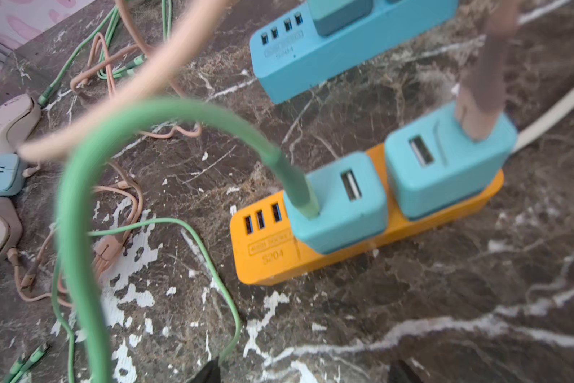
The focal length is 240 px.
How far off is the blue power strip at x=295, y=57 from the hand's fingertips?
Something like 0.186 m.

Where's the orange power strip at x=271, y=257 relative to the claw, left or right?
I'd say left.

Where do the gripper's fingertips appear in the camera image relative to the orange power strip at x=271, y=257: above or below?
In the camera image, the gripper's fingertips are below the orange power strip at x=271, y=257.

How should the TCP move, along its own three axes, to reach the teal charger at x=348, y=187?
The gripper should go 0.017 m to the right, 0.053 m up and 0.030 m forward.

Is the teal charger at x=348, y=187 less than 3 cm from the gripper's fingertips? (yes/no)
no

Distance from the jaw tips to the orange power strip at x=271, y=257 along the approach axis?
Close to 0.063 m.

